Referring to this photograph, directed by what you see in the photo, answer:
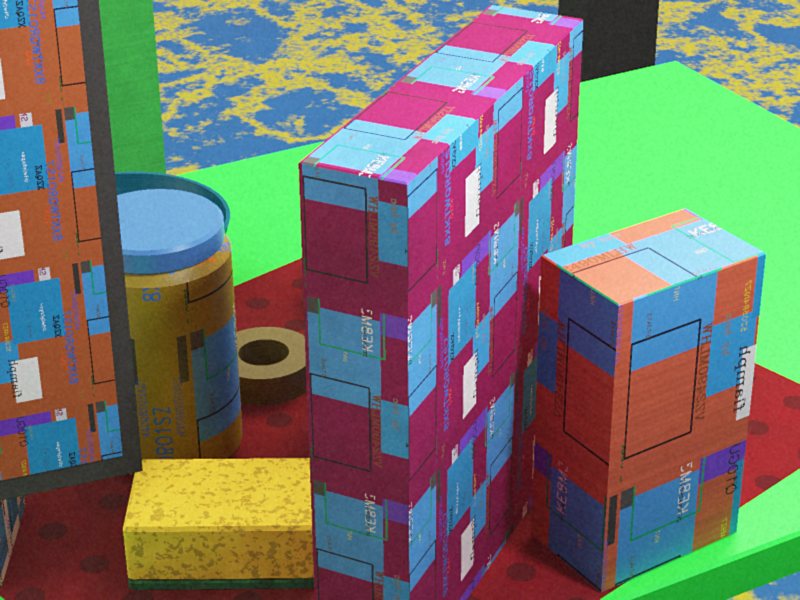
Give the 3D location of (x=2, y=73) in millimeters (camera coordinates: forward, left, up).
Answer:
(740, 164, 94)

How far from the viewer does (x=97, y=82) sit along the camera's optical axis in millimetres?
757

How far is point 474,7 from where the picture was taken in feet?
11.303

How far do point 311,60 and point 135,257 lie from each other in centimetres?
229.3

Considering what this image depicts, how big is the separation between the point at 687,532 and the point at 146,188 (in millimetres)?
506

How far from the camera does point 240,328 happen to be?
3.878ft

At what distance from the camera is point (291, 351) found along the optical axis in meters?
1.119

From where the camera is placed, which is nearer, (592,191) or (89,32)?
(89,32)

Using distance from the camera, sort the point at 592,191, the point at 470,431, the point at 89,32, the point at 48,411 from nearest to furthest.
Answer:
the point at 89,32
the point at 48,411
the point at 470,431
the point at 592,191

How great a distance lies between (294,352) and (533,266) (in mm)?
243

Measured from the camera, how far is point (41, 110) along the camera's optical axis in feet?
2.472

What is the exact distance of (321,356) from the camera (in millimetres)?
809

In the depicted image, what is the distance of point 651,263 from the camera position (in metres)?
0.889

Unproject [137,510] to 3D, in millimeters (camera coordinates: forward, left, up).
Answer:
(937, 137, -110)

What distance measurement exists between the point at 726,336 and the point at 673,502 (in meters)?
0.096

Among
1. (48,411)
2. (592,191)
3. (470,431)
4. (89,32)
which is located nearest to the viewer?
(89,32)

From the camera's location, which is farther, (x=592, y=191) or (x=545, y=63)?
(x=592, y=191)

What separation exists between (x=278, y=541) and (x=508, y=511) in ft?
0.423

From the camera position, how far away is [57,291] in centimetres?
79.5

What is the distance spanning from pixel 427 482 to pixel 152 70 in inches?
64.01

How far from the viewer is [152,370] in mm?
987

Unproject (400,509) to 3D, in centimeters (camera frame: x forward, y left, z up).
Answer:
(83.0, 0.0, -9.7)
